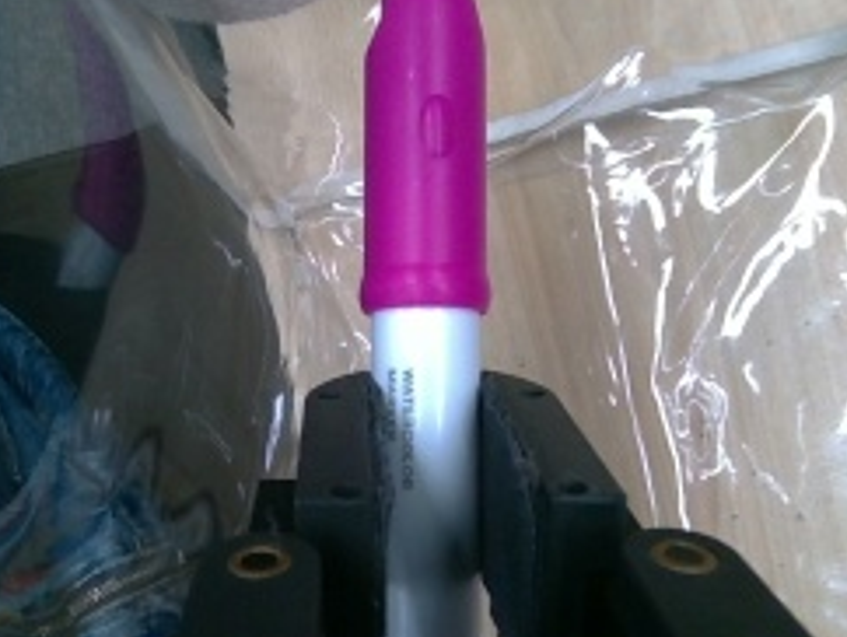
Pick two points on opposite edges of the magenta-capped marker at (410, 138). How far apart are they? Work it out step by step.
Actual size ~ 1.8 cm
Endpoints: (365, 138), (484, 138)
Size in pixels = 484 - 365 = 119 px
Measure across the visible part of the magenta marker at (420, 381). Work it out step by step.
Actual size ~ 1.4 cm
Endpoints: (379, 381), (477, 381)
Size in pixels = 477 - 379 = 98 px
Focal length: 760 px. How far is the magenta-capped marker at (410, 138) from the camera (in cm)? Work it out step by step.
Distance = focal length * actual size / size in pixels = 760 * 1.8 / 119 = 11.5 cm
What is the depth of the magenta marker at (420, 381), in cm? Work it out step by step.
Distance = focal length * actual size / size in pixels = 760 * 1.4 / 98 = 10.9 cm
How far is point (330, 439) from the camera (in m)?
0.090
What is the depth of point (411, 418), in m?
0.104
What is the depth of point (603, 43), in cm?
25.5
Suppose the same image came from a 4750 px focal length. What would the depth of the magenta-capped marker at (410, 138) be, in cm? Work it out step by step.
Distance = focal length * actual size / size in pixels = 4750 * 1.8 / 119 = 71.8 cm
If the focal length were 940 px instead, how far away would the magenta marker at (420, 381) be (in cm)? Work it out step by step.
Distance = focal length * actual size / size in pixels = 940 * 1.4 / 98 = 13.4 cm
